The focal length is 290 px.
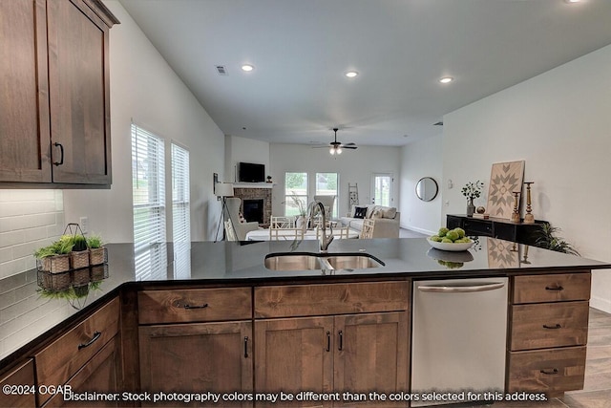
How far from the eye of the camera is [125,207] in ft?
8.46

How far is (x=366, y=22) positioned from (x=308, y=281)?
2.47 meters

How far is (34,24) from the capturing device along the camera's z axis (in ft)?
3.95

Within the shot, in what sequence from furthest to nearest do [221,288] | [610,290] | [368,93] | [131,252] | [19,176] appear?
1. [368,93]
2. [610,290]
3. [131,252]
4. [221,288]
5. [19,176]

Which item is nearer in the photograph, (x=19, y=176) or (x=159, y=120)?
(x=19, y=176)

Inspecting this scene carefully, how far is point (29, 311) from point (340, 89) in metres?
4.38

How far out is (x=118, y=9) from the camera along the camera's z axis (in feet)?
7.96

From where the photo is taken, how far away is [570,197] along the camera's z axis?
3.64 m

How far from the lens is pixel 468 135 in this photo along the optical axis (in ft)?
17.7

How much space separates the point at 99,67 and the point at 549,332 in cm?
302

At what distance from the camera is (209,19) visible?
8.77ft

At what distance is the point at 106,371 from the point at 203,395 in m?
0.47

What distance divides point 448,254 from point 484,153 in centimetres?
389

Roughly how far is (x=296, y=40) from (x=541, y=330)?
3.15 meters

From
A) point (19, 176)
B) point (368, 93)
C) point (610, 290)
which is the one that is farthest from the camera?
point (368, 93)

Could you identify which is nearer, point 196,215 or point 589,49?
point 589,49

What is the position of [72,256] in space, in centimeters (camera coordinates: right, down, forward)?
(-120, 27, 152)

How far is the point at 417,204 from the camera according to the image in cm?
945

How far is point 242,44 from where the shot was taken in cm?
313

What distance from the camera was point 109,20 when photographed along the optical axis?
1.76 metres

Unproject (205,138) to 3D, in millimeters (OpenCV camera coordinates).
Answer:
(-1983, -1309, 5840)

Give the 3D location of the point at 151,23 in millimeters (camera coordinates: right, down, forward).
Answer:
(-1437, -1682, 2738)

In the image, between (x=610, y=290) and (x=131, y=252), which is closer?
(x=131, y=252)
